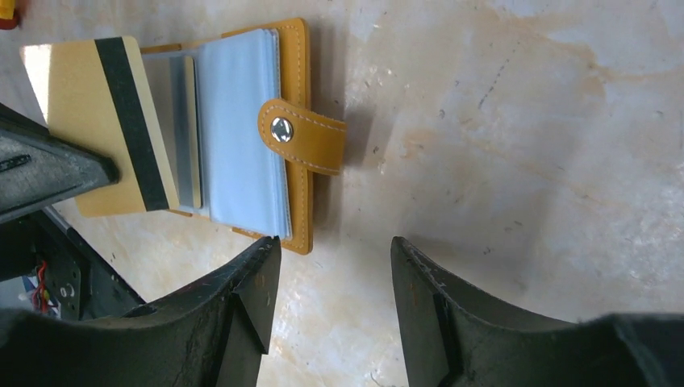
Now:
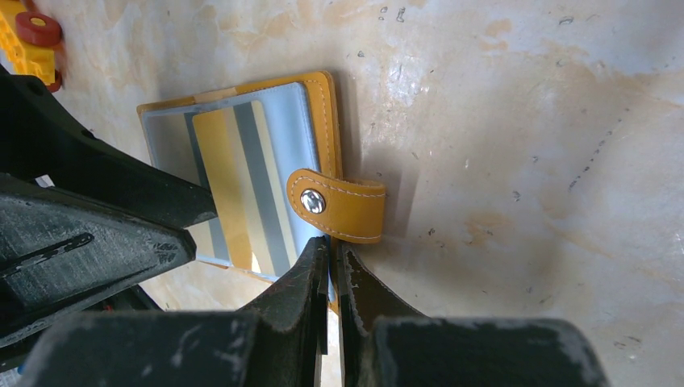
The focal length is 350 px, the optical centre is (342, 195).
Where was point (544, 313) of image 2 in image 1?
[457, 210]
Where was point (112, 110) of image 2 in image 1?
hidden
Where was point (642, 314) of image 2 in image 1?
[524, 202]
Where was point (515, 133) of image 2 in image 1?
[444, 62]
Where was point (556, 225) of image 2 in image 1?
[469, 135]
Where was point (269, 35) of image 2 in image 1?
out of view
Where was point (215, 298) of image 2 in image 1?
[168, 239]
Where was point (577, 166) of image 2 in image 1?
[485, 87]
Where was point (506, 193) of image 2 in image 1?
[435, 112]
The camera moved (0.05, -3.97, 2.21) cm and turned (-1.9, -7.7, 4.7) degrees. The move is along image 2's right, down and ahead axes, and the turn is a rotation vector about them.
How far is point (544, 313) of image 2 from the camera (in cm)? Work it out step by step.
Same point in image 1: (457, 210)
Lens distortion: small
Without the rotation = (457, 210) rotated by (1.9, 7.7, -4.7) degrees = (512, 187)
Disparity in y = 187 - 313 = -126 px
Pixels from centre = 187 - 195 = -8 px
Depth = (focal length × move down - pixels from centre × move ahead) / disparity = (350 × (-3.97) - (-8) × 2.21) / (-126) = (-1389.5 - (-17.68)) / (-126) = -1371.82 / (-126) = 10.9 cm
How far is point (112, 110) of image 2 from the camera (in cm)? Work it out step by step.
Same point in image 1: hidden, so can't triangulate
Estimated depth ≈ 26.4 cm
